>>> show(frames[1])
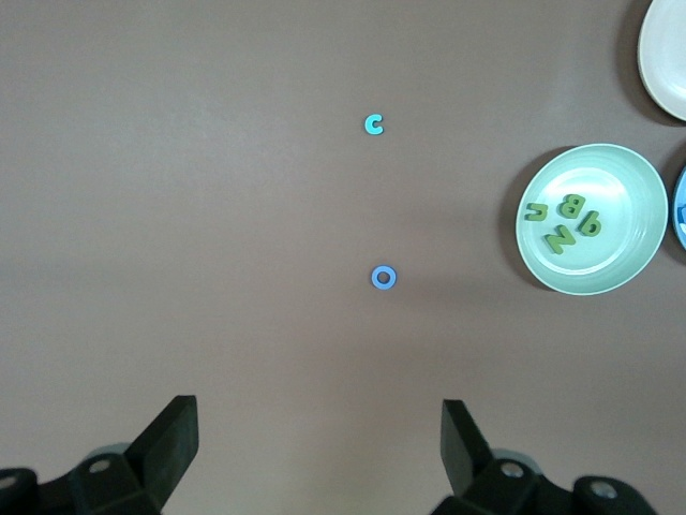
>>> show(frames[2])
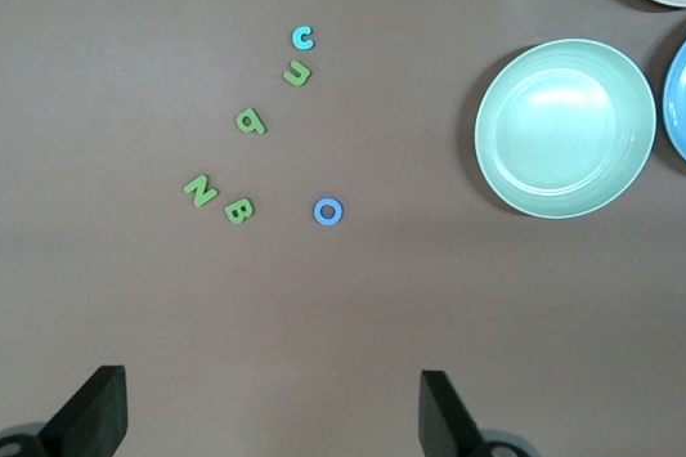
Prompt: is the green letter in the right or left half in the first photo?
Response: right

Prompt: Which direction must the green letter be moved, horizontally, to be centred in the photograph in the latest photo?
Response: right

